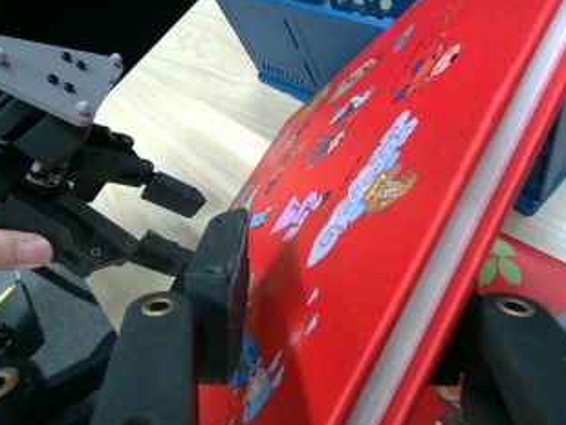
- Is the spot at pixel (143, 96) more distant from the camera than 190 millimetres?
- yes
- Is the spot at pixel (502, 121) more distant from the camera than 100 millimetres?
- no
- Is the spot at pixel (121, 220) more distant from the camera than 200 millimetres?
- yes
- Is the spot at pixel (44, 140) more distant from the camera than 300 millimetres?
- no
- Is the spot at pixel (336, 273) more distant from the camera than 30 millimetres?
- yes
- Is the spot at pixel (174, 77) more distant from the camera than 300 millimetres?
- yes
